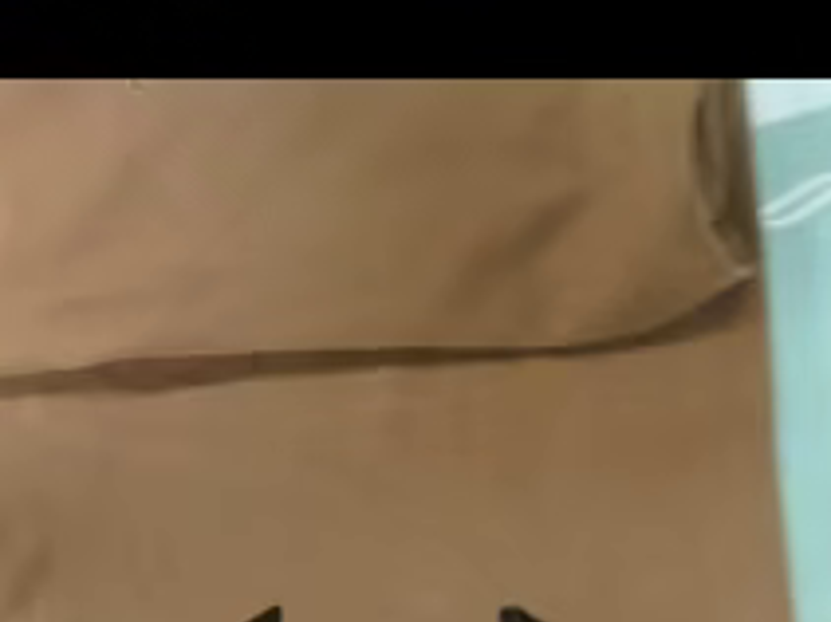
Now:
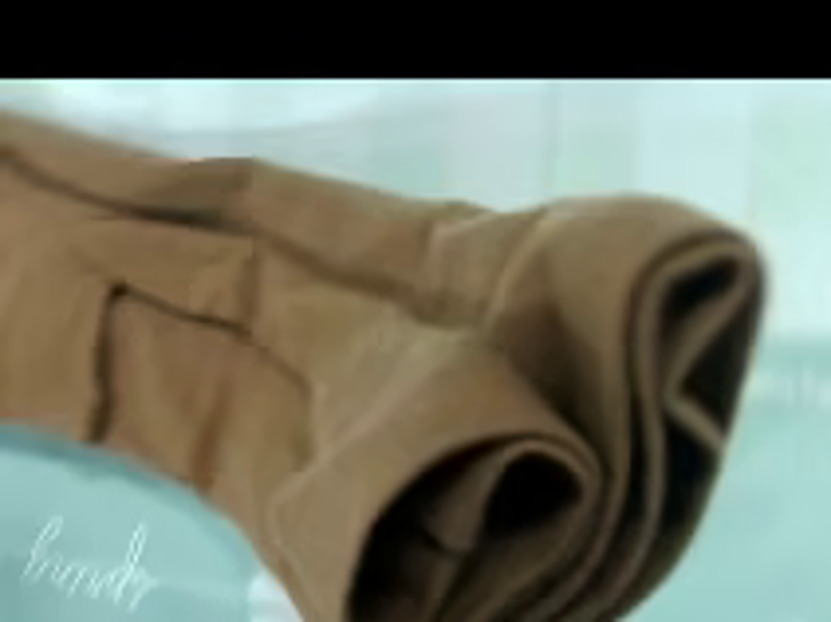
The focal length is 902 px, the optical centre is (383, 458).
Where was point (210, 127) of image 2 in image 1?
out of view
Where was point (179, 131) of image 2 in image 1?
out of view
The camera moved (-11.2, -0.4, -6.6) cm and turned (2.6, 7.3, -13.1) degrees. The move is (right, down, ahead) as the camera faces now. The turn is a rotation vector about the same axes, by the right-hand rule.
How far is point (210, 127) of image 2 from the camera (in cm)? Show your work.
Match in image 1: out of view, so can't triangulate
Depth ≈ 43.6 cm
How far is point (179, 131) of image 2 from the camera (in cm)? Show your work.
Match in image 1: out of view, so can't triangulate
Depth ≈ 44.6 cm
